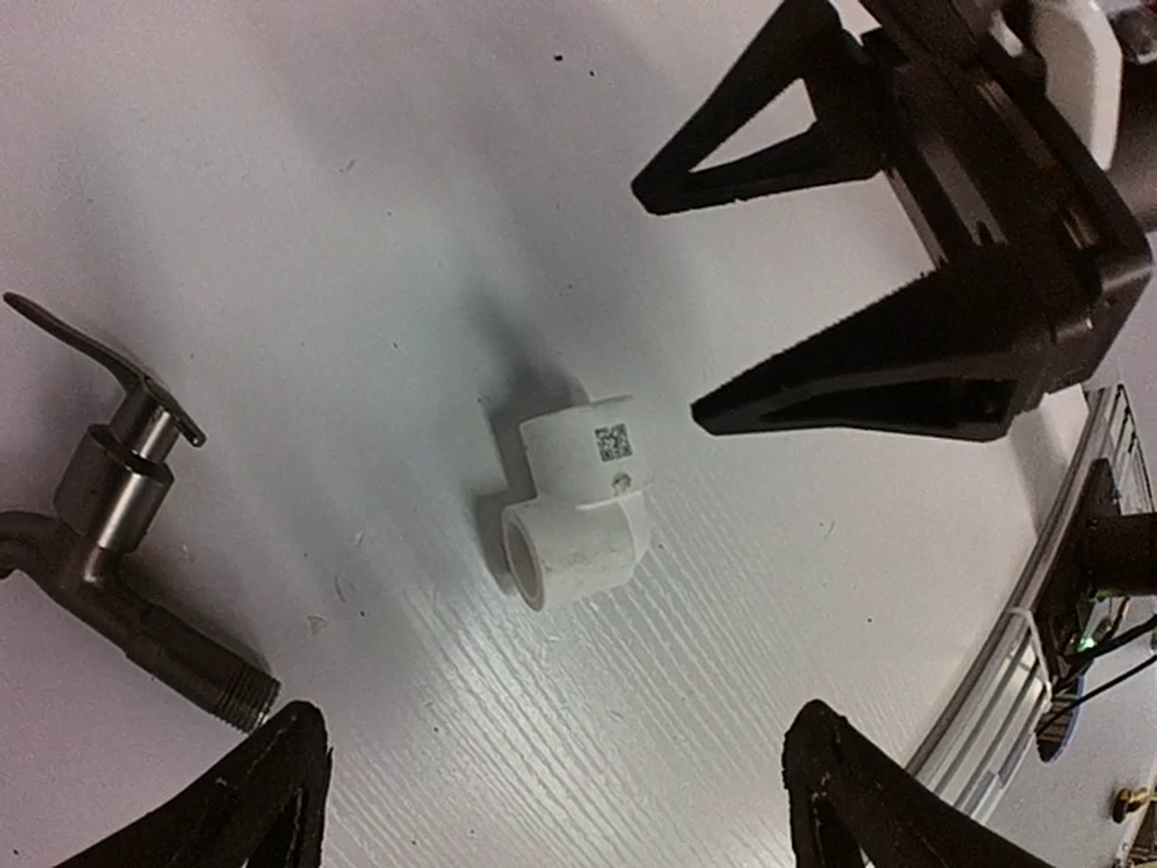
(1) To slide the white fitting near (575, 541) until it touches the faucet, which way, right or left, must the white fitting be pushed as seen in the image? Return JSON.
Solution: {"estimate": "left"}
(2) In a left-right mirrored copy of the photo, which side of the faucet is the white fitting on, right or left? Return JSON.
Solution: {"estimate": "left"}
